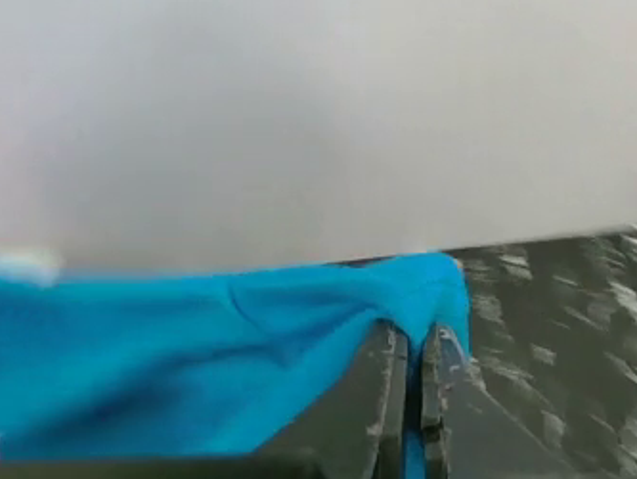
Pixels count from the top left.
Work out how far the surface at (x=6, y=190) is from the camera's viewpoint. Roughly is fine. 65 centimeters
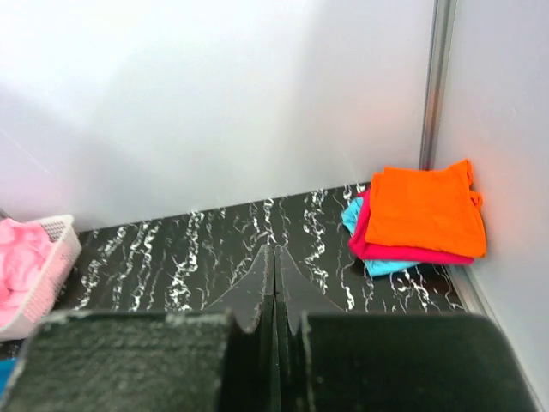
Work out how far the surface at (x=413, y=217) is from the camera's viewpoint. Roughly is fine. 69 centimeters
